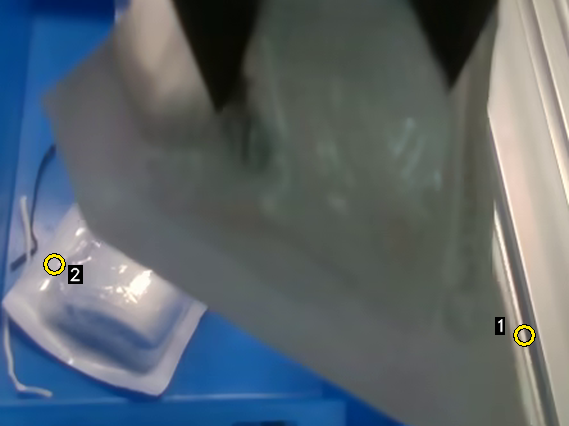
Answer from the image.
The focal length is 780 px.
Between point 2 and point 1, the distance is 21 cm.
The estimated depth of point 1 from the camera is 36 cm.
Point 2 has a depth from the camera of 30 cm.
